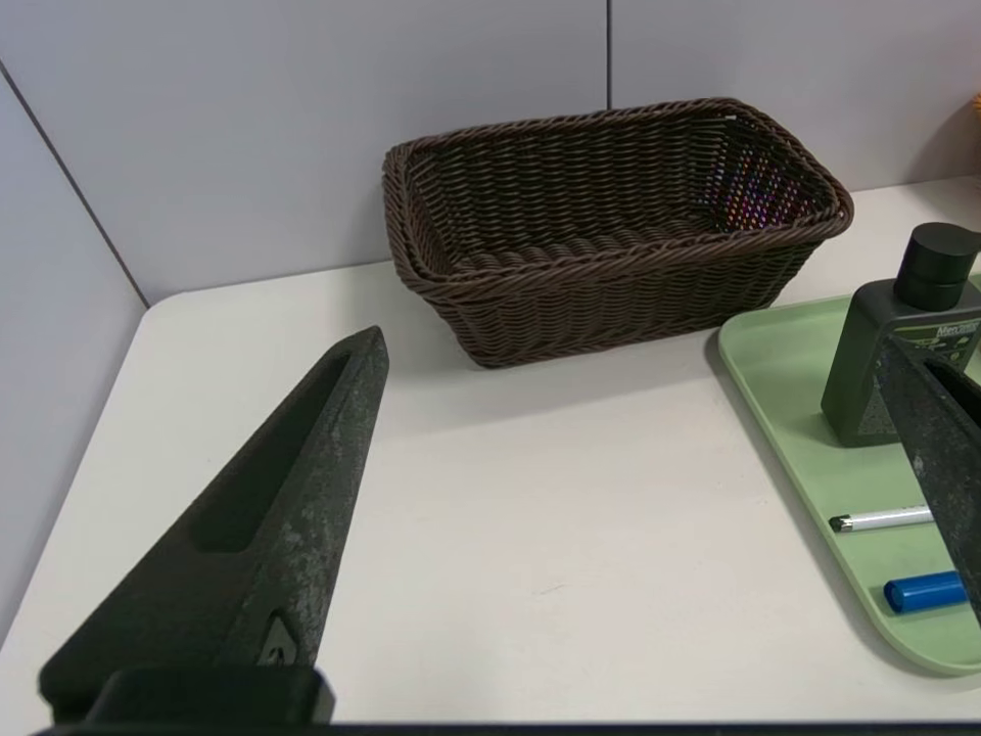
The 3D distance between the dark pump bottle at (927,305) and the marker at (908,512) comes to 0.113 m.
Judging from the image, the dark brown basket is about 0.292 m long.
